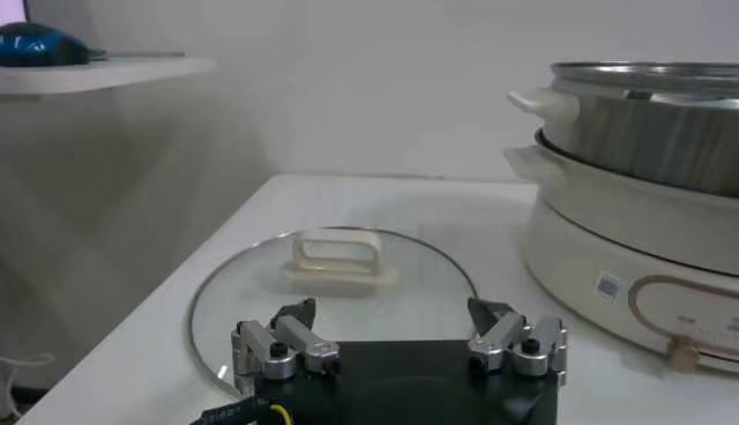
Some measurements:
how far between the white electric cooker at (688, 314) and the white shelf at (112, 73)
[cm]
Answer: Roughly 54.5 cm.
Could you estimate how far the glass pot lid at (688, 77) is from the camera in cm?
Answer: Roughly 24.3 cm.
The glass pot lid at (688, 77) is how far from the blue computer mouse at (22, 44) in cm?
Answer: Roughly 54.1 cm.
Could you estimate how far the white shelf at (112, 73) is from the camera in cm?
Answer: Roughly 36.9 cm.
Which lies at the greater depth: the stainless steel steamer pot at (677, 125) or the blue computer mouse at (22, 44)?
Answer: The blue computer mouse.
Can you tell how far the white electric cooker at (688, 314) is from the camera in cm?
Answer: Roughly 28.3 cm.
